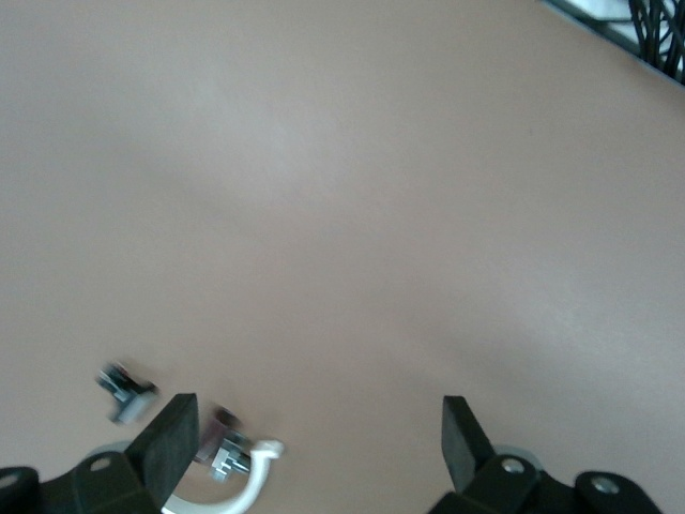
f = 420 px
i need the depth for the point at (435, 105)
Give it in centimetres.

45.0 cm.

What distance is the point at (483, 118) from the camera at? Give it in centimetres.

44.7 cm.

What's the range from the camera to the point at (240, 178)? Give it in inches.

18.7 in.

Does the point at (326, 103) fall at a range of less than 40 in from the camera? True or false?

True.

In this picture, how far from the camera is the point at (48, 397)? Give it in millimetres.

519 mm.

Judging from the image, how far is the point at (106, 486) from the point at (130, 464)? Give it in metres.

0.010 m.

